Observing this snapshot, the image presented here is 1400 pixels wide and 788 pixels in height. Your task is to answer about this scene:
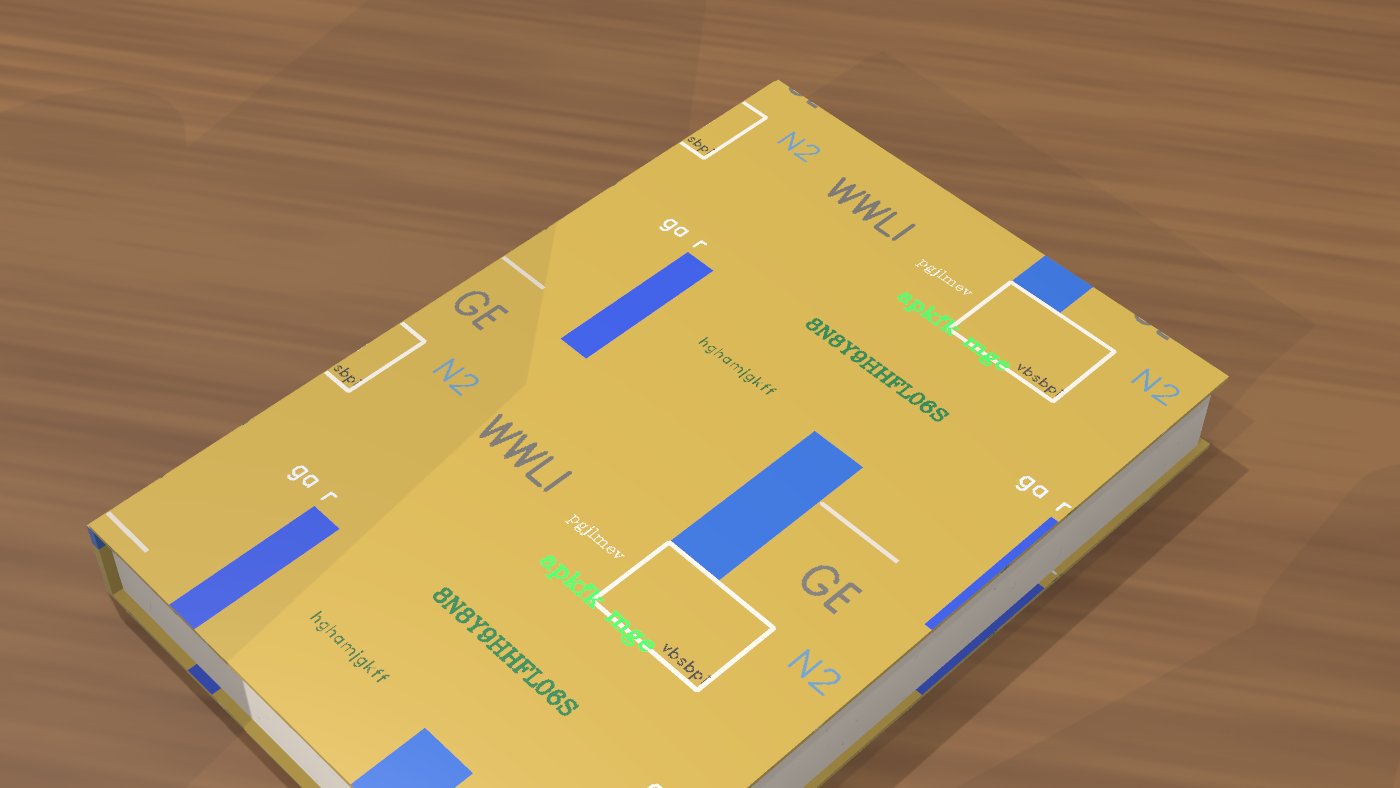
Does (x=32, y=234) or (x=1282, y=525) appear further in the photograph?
(x=32, y=234)

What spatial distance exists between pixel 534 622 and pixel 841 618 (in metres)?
0.05

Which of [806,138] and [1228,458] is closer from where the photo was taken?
[1228,458]

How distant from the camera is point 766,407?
403 millimetres

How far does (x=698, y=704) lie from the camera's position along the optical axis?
0.36 m

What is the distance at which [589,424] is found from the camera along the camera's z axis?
0.40 m

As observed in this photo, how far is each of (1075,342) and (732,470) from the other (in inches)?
2.82

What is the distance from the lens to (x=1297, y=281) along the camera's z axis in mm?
454

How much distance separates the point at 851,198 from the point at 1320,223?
0.339 ft

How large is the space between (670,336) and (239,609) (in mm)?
95

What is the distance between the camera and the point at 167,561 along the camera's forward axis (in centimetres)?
37.8

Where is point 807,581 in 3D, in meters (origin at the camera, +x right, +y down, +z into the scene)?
(0.018, 0.032, 0.377)

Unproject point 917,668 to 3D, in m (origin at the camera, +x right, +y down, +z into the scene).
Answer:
(0.037, 0.047, 0.380)

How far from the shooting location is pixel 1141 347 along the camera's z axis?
41.3 cm

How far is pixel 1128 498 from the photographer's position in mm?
411

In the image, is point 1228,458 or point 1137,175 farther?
point 1137,175

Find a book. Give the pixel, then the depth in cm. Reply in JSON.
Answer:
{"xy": [665, 484], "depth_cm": 39.0}

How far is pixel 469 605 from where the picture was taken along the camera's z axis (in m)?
0.37
